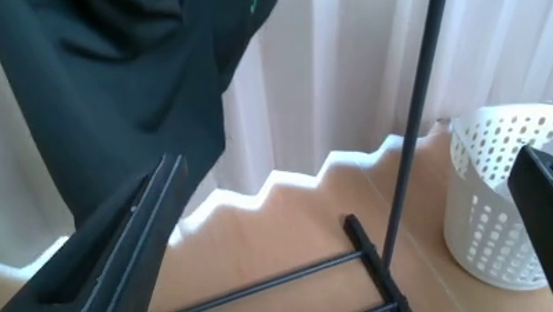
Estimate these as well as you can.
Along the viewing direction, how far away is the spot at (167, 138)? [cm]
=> 56.4 centimetres
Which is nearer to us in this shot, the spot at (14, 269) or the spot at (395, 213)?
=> the spot at (395, 213)
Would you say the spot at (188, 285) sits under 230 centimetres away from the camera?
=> yes
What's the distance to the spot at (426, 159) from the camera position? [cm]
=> 148.2 centimetres
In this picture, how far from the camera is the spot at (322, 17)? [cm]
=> 108.1 centimetres
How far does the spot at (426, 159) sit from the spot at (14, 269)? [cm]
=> 126.6 centimetres
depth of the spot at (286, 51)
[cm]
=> 113.0 centimetres
